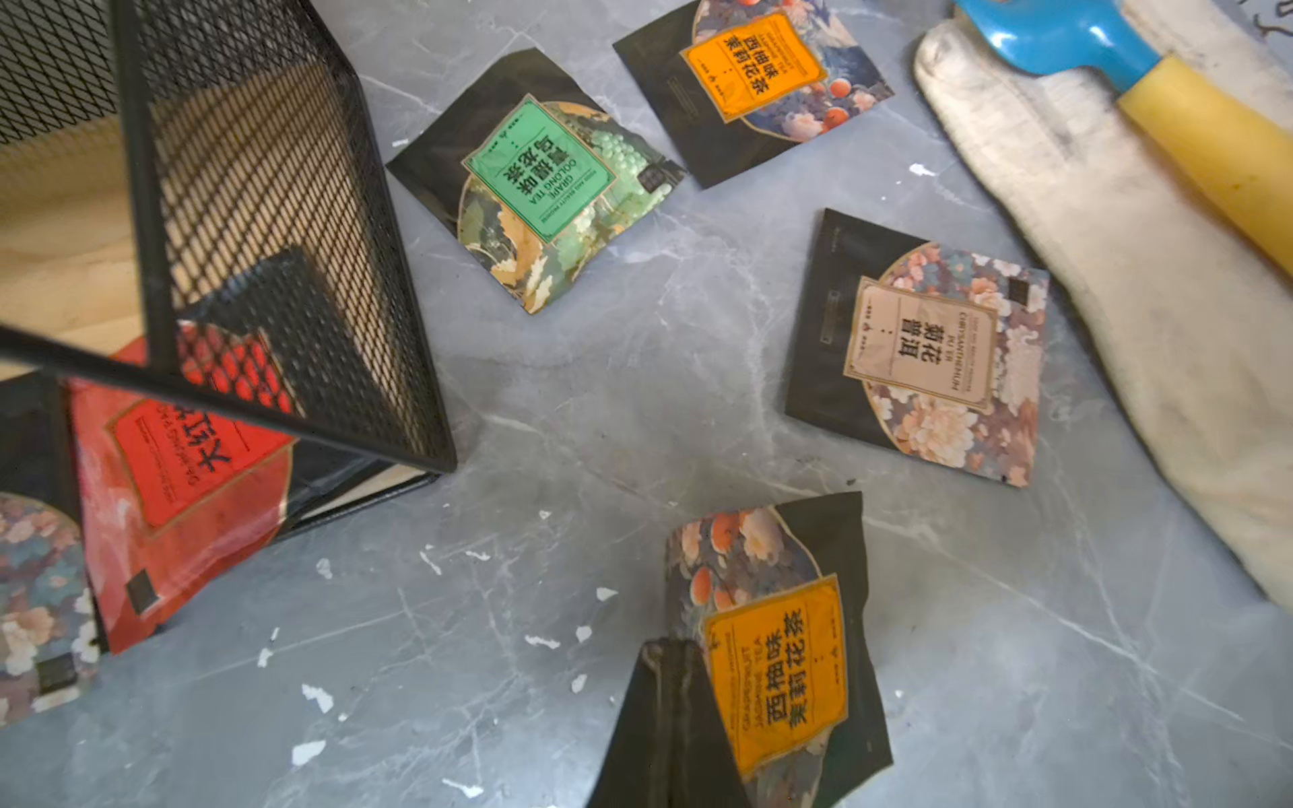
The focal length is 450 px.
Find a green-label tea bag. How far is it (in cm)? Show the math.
Pixel: (527, 170)
Edge pixels: (462, 243), (600, 109)
Size in pixels = √((600 - 462)² + (243 - 109)²) = 192 px
Real size ≈ 7.5 cm
Distance = focal length · real size / size in pixels = 450 · 7.5 / 192 = 17.6 cm
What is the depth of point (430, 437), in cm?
14.6
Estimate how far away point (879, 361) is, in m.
0.166
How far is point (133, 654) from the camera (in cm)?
13.9
